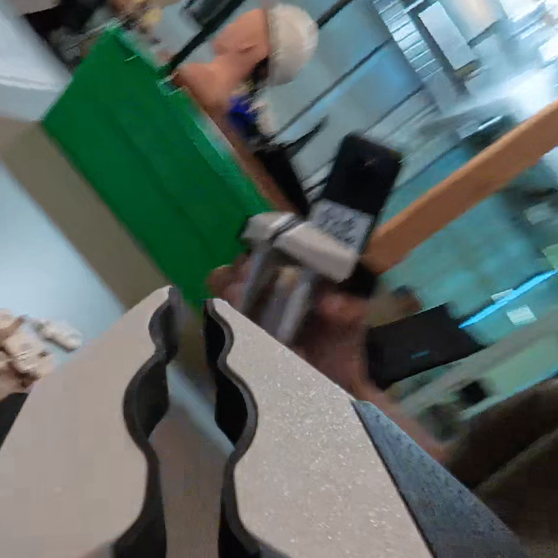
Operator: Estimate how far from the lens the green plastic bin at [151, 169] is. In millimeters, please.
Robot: 463 millimeters
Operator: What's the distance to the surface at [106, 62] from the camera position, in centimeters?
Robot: 44.4 centimeters
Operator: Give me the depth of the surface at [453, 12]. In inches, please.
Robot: 198.2 inches
